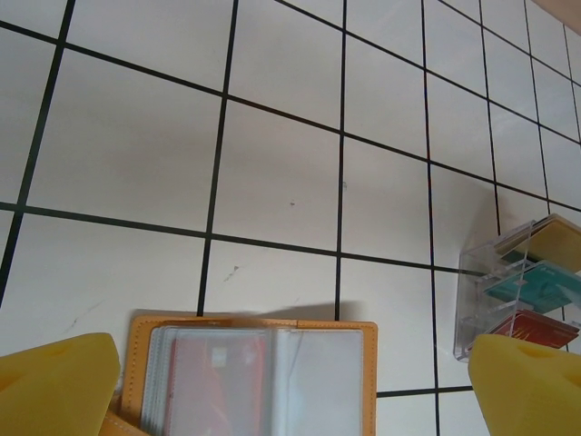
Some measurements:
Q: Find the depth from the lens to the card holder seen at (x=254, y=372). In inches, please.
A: 8.5
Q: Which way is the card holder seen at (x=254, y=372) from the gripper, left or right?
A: left
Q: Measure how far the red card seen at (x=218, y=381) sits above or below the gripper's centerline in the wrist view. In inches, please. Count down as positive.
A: +4.0
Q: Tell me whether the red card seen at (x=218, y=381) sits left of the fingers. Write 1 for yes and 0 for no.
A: 1
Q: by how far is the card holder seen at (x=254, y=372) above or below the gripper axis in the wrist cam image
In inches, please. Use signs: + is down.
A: +4.2
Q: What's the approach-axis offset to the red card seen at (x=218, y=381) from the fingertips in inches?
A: 2.9
